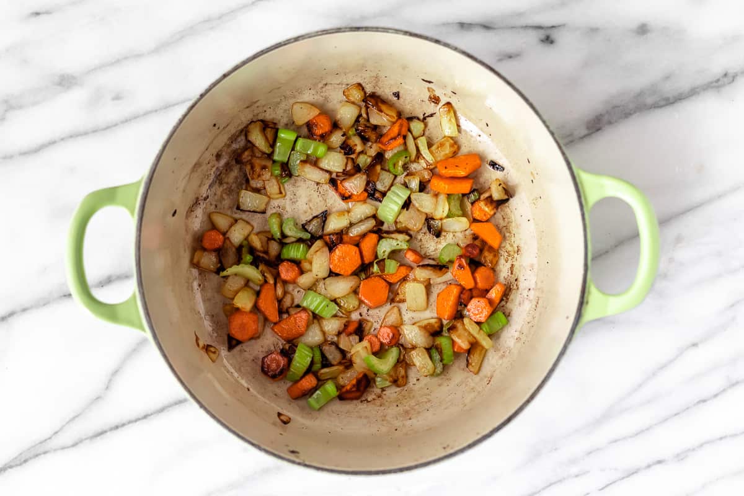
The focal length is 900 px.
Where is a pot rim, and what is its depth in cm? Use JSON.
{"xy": [265, 52], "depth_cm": 51.7}
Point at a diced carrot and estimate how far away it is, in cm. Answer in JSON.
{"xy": [459, 166], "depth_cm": 58.5}
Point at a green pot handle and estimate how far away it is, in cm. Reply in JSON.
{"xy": [646, 237], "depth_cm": 50.3}
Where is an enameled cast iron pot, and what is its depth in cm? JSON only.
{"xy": [523, 251], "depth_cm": 58.9}
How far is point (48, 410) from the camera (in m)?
0.600
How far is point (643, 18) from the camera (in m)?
0.593
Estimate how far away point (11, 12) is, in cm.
59.5
